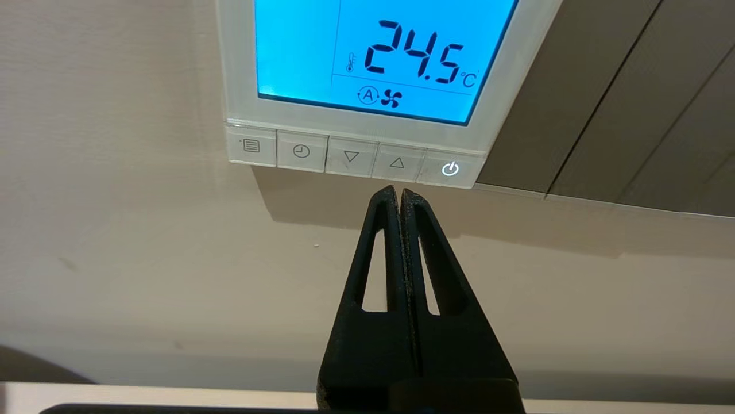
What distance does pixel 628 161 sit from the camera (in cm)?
13.0

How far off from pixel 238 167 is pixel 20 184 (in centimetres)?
9.1

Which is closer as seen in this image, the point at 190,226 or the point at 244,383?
the point at 190,226

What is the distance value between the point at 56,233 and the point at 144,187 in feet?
0.193

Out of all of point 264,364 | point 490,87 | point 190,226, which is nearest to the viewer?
point 490,87

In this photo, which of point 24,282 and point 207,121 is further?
point 24,282

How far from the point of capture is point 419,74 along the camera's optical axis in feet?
0.346

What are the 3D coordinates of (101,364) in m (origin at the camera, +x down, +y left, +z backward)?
(0.111, 0.194, -0.268)

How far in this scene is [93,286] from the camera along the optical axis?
201mm

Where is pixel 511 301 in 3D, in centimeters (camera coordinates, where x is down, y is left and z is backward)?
(5.3, -8.5, -22.2)

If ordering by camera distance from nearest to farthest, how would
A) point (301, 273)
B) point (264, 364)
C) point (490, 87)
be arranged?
point (490, 87), point (301, 273), point (264, 364)

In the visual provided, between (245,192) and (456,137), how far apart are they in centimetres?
9.0

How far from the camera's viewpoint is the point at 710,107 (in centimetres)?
11.7

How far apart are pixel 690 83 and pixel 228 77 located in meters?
0.137

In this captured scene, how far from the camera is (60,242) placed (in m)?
0.175

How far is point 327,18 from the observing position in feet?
0.310

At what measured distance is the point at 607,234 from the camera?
181mm

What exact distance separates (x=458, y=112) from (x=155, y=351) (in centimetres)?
25.8

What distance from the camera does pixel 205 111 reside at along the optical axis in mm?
129

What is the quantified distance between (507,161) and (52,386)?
0.282 metres

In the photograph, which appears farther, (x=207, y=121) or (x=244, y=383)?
(x=244, y=383)

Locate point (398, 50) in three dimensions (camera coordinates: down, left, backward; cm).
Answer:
(-4.4, -0.8, -10.1)

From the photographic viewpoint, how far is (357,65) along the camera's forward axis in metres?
0.103
